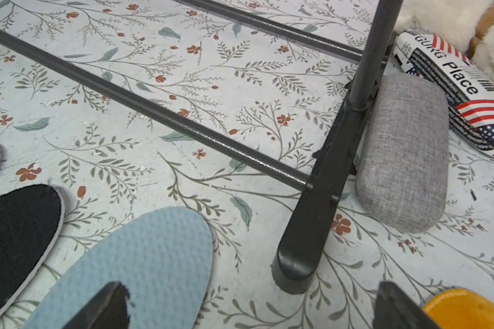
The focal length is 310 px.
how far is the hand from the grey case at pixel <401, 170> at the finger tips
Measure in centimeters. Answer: Around 17 centimeters.
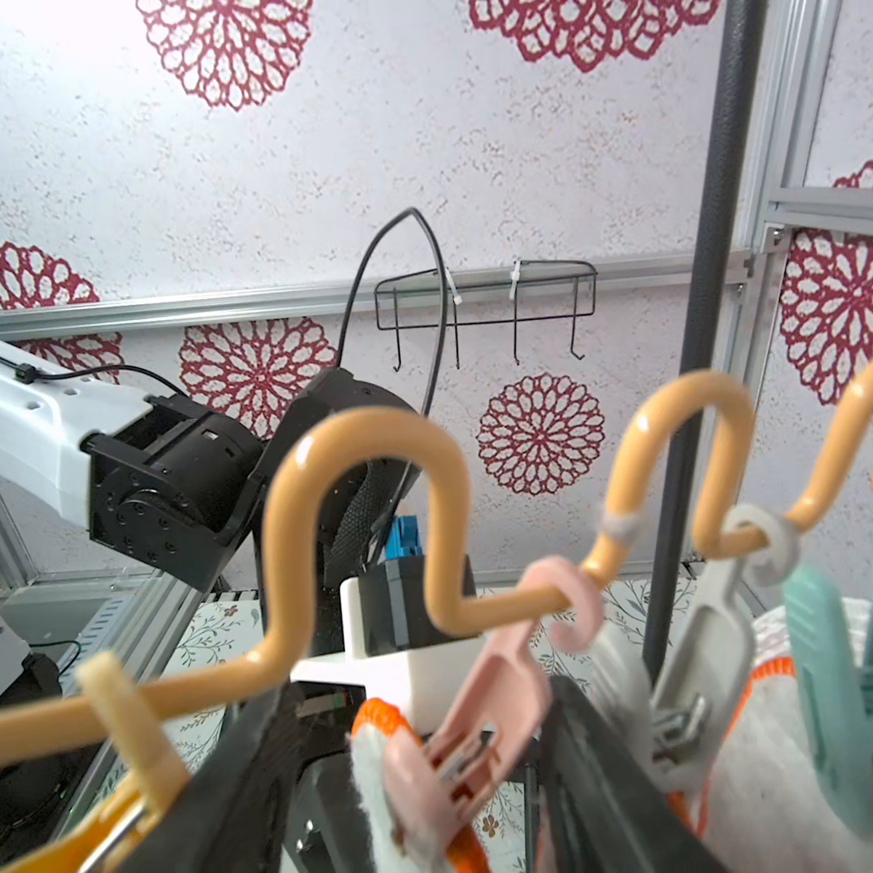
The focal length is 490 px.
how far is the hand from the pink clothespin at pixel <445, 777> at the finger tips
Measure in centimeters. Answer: Around 2 centimeters.
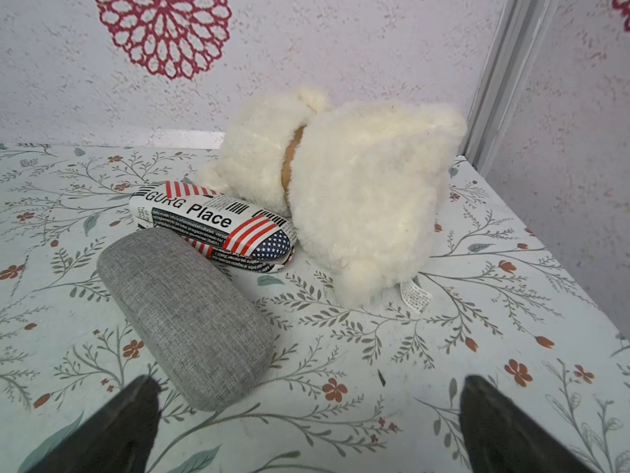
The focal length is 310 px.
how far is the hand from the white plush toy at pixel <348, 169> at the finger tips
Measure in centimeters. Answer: Around 16 centimeters.
